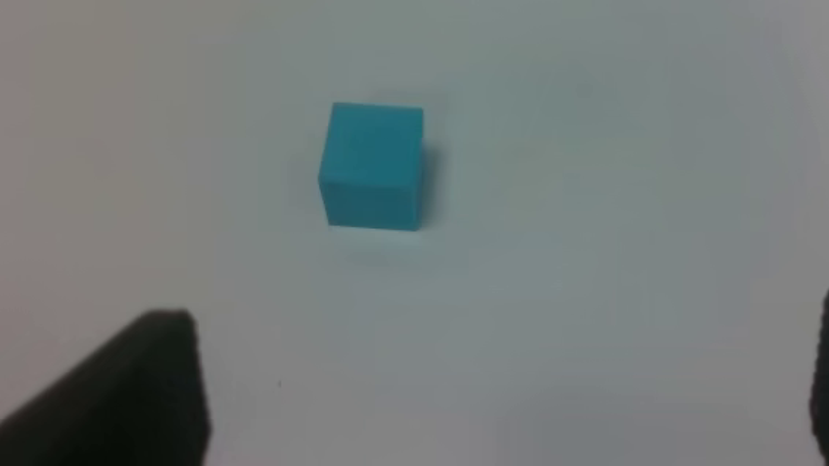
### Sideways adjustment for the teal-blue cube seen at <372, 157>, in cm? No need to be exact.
left 4cm

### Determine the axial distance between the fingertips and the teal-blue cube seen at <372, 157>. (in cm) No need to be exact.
24cm

